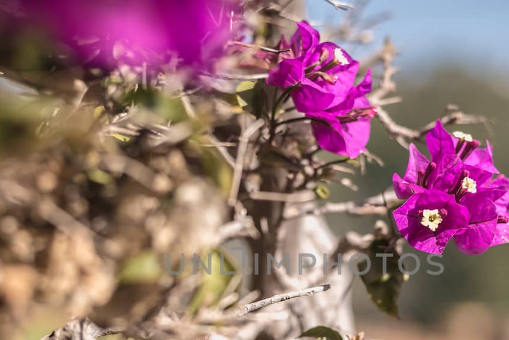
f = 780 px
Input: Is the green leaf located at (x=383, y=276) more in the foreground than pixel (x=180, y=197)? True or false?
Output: true
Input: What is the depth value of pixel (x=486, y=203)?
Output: 35.8 centimeters
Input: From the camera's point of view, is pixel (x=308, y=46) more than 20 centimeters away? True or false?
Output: true
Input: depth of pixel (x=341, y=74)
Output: 37.9 centimeters
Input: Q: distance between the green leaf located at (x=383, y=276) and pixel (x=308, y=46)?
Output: 12.6 centimeters
